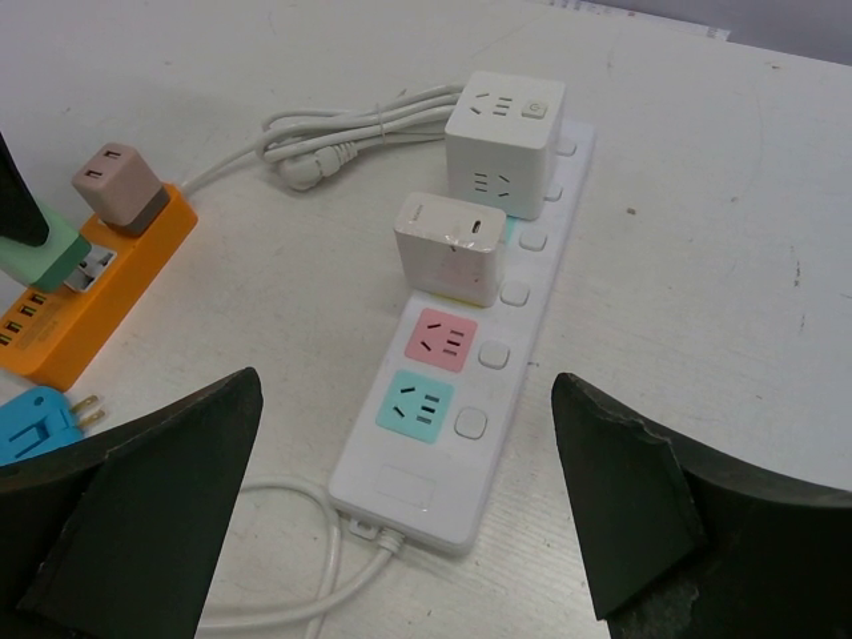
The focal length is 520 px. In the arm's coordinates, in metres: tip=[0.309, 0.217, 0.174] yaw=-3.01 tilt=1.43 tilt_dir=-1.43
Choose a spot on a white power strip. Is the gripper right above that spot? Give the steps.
White power strip: pixel (421, 453)
Spot straight below the gripper: (435, 493)
Error right in the image ≈ -0.007 m
Error up in the image ≈ 0.020 m
Image right, in the arm's axes = (cos(yaw), sin(yaw)) = (cos(-3.01), sin(-3.01)) = (-0.991, -0.131)
Image up, in the arm's axes = (-sin(yaw), cos(yaw)) = (0.131, -0.991)
Move = error right × image right + error up × image up = -0.007 × (-0.991, -0.131) + 0.020 × (0.131, -0.991) = (0.010, -0.019) m
Goal = tip + move = (0.309, 0.217) + (0.010, -0.019) = (0.319, 0.198) m
Distance to move = √(0.010² + (-0.019)²) = 0.021 m
Lined up (within 0.02 m)? 0.021 ≥ 0.02, so no
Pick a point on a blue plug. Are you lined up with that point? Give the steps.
Blue plug: pixel (40, 422)
Spot straight below the gripper: (435, 493)
Error right in the image ≈ -0.238 m
Error up in the image ≈ 0.047 m
Image right, in the arm's axes = (cos(yaw), sin(yaw)) = (cos(-3.01), sin(-3.01)) = (-0.991, -0.131)
Image up, in the arm's axes = (-sin(yaw), cos(yaw)) = (0.131, -0.991)
Move = error right × image right + error up × image up = -0.238 × (-0.991, -0.131) + 0.047 × (0.131, -0.991) = (0.242, -0.015) m
Goal = tip + move = (0.309, 0.217) + (0.242, -0.015) = (0.551, 0.202) m
Distance to move = √(0.242² + (-0.015)²) = 0.242 m
Lined up (within 0.02 m)? 0.242 ≥ 0.02, so no
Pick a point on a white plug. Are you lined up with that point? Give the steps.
White plug: pixel (450, 245)
Spot straight below the gripper: (435, 493)
Error right in the image ≈ 0.012 m
Error up in the image ≈ 0.107 m
Image right, in the arm's axes = (cos(yaw), sin(yaw)) = (cos(-3.01), sin(-3.01)) = (-0.991, -0.131)
Image up, in the arm's axes = (-sin(yaw), cos(yaw)) = (0.131, -0.991)
Move = error right × image right + error up × image up = 0.012 × (-0.991, -0.131) + 0.107 × (0.131, -0.991) = (0.002, -0.108) m
Goal = tip + move = (0.309, 0.217) + (0.002, -0.108) = (0.311, 0.109) m
Distance to move = √(0.002² + (-0.108)²) = 0.108 m
Lined up (within 0.02 m)? 0.108 ≥ 0.02, so no
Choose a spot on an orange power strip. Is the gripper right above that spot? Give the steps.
Orange power strip: pixel (51, 332)
Spot straight below the gripper: (435, 493)
Error right in the image ≈ -0.238 m
Error up in the image ≈ 0.099 m
Image right, in the arm's axes = (cos(yaw), sin(yaw)) = (cos(-3.01), sin(-3.01)) = (-0.991, -0.131)
Image up, in the arm's axes = (-sin(yaw), cos(yaw)) = (0.131, -0.991)
Move = error right × image right + error up × image up = -0.238 × (-0.991, -0.131) + 0.099 × (0.131, -0.991) = (0.249, -0.067) m
Goal = tip + move = (0.309, 0.217) + (0.249, -0.067) = (0.558, 0.150) m
Distance to move = √(0.249² + (-0.067)²) = 0.258 m
Lined up (within 0.02 m)? 0.258 ≥ 0.02, so no
